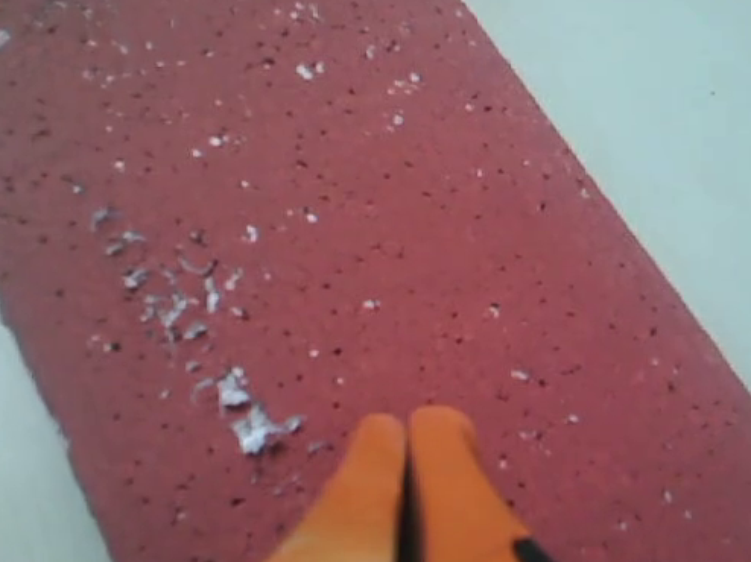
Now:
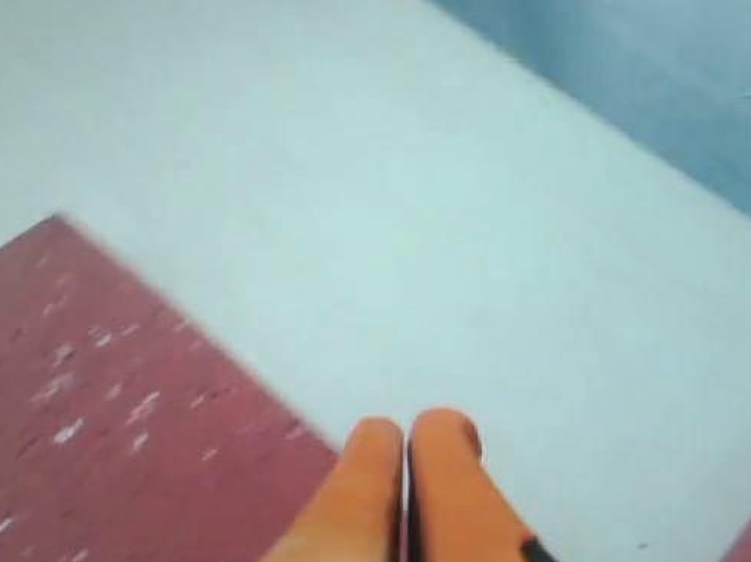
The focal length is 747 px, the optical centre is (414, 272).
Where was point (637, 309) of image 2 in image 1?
out of view
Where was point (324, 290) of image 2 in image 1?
[573, 36]
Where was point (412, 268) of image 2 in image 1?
[680, 53]
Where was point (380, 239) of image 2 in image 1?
[648, 5]
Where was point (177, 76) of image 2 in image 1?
out of view
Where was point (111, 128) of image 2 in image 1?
out of view
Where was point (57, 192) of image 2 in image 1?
out of view
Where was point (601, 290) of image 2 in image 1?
out of view
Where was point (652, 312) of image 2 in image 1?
out of view
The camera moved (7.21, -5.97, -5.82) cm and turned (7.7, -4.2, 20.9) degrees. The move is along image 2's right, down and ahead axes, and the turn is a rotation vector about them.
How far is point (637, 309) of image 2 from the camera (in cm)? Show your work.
Same point in image 1: out of view, so can't triangulate
Depth by eye ≈ 27.0 cm
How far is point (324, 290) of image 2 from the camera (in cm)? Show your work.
Same point in image 1: (573, 36)
Lens distortion: small
With the camera's turn undone = (573, 36) rotated by (-7.7, 4.2, -20.9) degrees = (548, 89)
Parallax in x = 548 − 324 = 224 px
Pixels from centre = 548 − 414 = 134 px
Depth = (focal length × move right − pixels from centre × move ahead) / parallax = (747 × 7.21 − 134 × (-5.82)) / 224 = (5385.87 − (-779.88)) / 224 = 6165.75 / 224 = 27.5 cm
